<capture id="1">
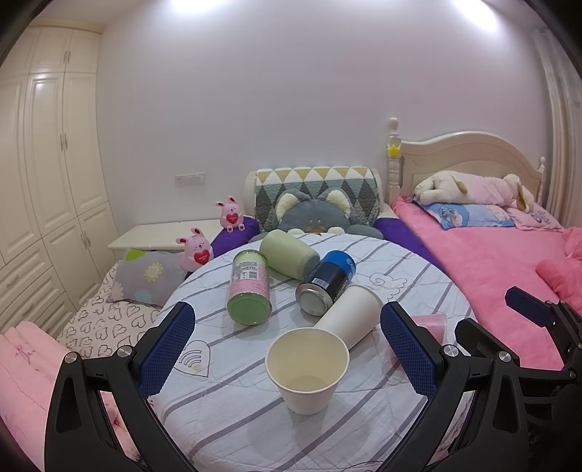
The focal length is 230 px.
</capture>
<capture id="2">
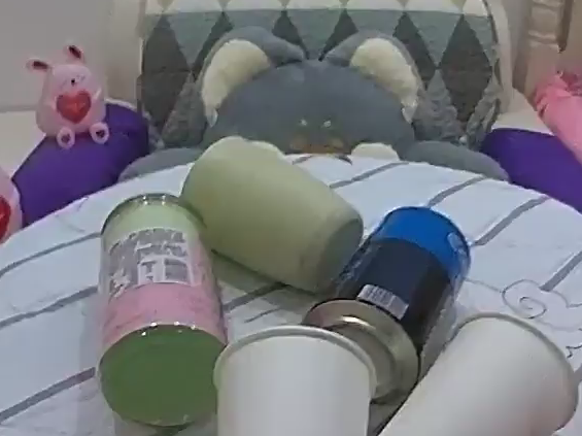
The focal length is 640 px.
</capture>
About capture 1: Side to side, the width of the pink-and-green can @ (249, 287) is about 0.060 m.
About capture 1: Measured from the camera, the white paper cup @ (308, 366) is 0.222 m away.
